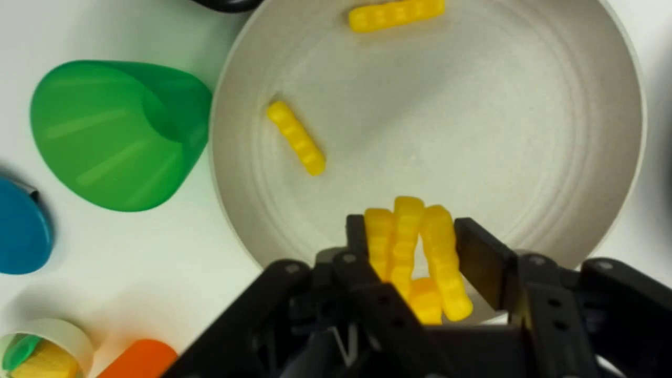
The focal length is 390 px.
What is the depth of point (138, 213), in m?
0.299
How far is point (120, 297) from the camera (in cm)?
33.8
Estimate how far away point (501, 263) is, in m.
0.125
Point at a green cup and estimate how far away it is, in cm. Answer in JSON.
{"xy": [119, 112], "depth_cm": 24.3}
